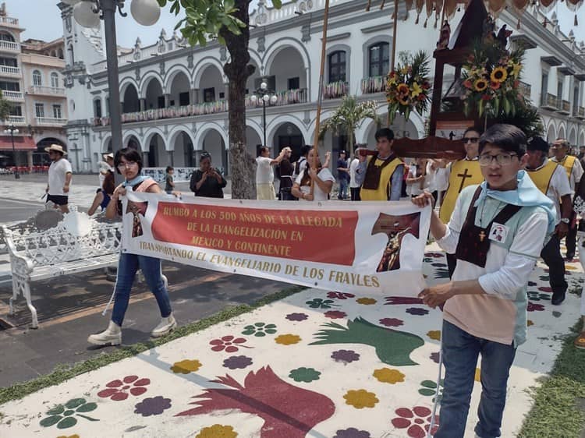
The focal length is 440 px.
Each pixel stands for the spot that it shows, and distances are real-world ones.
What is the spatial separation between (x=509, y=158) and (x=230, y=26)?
3.05m

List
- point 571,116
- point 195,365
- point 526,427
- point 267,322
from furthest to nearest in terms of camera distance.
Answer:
point 571,116
point 267,322
point 195,365
point 526,427

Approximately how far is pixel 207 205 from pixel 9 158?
171 feet

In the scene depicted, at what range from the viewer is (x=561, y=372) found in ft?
10.6

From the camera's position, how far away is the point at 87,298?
5.12 metres

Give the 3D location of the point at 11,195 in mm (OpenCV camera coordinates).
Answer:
(-13170, -1114, 20609)

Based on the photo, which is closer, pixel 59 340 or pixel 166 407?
pixel 166 407

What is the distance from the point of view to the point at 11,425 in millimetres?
2746

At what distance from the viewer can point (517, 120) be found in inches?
207

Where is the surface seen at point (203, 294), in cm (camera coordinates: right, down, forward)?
(-106, 90, 527)

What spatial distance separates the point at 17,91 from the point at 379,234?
2075 inches

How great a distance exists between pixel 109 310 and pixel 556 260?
187 inches

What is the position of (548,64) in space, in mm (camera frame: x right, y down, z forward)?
(13512, -8165, 23203)

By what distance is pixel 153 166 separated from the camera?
35.7 metres

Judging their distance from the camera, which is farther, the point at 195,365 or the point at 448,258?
the point at 448,258

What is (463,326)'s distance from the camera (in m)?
2.12

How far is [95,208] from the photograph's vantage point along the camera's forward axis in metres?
5.14

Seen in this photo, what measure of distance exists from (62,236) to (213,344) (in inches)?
90.0

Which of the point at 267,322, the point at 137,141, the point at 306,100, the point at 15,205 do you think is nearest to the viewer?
the point at 267,322

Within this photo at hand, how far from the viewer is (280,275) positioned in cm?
332

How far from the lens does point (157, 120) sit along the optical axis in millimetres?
30312

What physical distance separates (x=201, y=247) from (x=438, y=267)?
12.6 feet

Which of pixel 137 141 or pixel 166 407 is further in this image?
pixel 137 141
